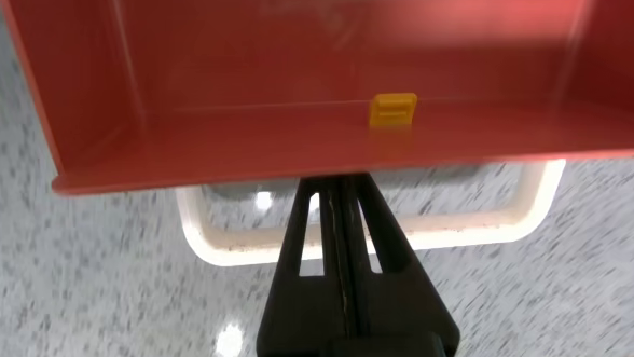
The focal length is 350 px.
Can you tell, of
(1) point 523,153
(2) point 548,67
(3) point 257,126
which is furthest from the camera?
(2) point 548,67

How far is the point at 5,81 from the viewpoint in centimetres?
13.0

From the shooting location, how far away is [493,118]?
0.14m

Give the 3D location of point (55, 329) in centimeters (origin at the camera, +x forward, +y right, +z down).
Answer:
(18.1, -14.1, 8.2)

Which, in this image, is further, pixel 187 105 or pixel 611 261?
pixel 611 261

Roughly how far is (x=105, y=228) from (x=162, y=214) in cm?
2.8

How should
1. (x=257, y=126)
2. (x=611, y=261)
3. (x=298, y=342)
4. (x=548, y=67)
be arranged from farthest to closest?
(x=611, y=261) → (x=548, y=67) → (x=257, y=126) → (x=298, y=342)

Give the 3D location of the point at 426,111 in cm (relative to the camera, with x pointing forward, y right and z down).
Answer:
(14.6, 4.5, -2.8)

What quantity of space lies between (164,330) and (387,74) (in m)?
0.18

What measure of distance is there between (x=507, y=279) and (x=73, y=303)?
249 mm

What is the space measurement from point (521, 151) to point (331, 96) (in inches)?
3.03

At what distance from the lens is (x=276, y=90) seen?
0.15 meters

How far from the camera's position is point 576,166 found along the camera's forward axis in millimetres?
192

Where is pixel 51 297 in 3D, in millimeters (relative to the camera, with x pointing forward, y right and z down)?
(172, -137, 61)

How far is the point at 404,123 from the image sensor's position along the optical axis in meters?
0.13

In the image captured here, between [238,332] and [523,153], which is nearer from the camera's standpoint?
[523,153]

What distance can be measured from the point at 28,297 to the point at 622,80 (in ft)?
0.92

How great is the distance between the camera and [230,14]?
0.441ft

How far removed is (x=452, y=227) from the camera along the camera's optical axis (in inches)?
7.30

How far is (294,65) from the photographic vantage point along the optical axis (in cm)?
14.6

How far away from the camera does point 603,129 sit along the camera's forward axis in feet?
0.40

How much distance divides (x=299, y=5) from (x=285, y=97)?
3.7cm

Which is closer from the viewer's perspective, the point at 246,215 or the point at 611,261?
the point at 246,215
